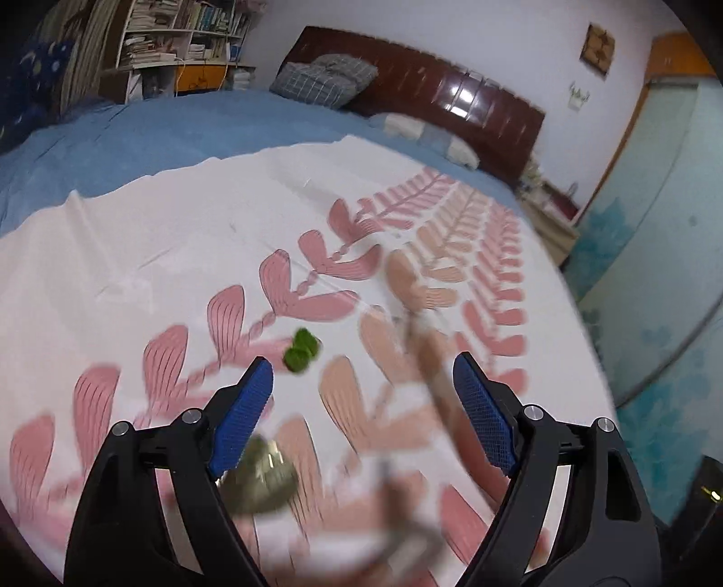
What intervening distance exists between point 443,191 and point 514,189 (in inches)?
42.24

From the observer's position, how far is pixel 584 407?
0.237 metres

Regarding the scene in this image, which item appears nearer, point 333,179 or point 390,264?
point 390,264

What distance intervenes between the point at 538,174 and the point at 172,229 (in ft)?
6.399

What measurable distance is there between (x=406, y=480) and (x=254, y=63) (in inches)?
98.75

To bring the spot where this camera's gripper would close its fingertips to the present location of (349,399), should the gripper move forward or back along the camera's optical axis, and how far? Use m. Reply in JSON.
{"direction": "forward", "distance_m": 0.062}

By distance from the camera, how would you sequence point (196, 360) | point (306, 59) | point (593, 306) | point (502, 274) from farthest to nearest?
point (306, 59) > point (593, 306) > point (502, 274) > point (196, 360)

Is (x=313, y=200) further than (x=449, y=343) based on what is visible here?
Yes

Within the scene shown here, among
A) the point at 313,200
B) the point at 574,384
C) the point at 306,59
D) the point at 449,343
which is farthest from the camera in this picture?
the point at 306,59

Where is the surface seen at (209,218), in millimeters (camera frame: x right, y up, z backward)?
(-183, 86, -294)

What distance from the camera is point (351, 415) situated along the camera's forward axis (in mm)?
181

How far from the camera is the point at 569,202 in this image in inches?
54.32

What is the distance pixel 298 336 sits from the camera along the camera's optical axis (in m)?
0.213

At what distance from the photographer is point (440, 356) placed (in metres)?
0.207

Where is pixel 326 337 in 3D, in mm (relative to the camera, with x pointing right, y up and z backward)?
(-29, -39, -230)

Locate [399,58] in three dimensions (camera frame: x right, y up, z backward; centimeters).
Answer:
(24.5, 147.7, -130.2)

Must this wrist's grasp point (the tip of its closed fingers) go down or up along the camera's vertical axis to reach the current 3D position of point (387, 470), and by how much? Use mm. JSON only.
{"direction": "down", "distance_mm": 81}

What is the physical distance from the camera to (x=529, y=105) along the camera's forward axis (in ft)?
4.034

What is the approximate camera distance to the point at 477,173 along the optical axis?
1.251 meters

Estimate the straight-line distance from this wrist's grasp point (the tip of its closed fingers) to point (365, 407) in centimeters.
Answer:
7.8

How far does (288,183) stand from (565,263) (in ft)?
6.022

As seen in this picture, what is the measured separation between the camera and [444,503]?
13.5cm

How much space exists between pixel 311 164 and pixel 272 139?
0.188 meters

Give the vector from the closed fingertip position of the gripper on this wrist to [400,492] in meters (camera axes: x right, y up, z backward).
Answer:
(0.025, -0.091, -0.008)

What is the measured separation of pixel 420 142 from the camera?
1280mm

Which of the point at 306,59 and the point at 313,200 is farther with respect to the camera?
the point at 306,59

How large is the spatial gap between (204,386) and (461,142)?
5.159 feet
